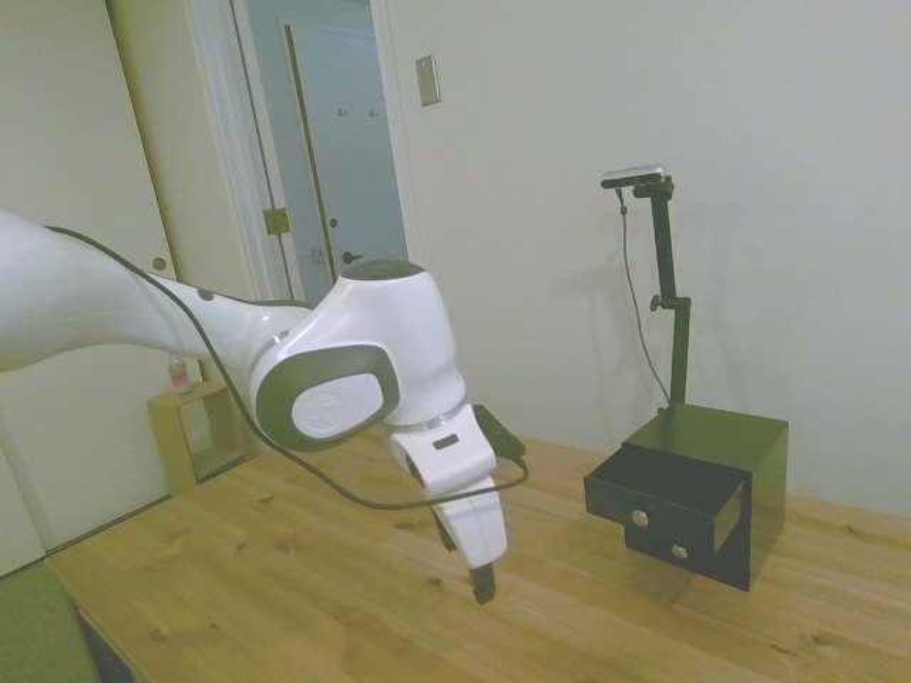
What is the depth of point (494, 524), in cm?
46.9
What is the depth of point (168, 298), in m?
0.467
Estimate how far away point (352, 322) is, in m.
0.438
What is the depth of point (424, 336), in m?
0.457
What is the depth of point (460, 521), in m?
0.458
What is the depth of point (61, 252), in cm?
36.1
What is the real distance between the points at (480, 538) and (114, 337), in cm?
33.6
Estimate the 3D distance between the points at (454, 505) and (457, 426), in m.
0.067
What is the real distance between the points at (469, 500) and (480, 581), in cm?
13.1
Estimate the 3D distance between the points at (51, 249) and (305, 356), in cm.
17.1
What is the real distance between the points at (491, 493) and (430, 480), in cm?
5.4
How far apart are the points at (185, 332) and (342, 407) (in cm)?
16.5
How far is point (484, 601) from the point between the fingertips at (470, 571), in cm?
4.8
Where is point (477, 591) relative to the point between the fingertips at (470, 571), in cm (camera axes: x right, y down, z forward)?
0.5, -0.4, -5.7
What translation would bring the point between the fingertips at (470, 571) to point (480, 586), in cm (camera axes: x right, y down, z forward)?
0.8, -0.9, -5.8
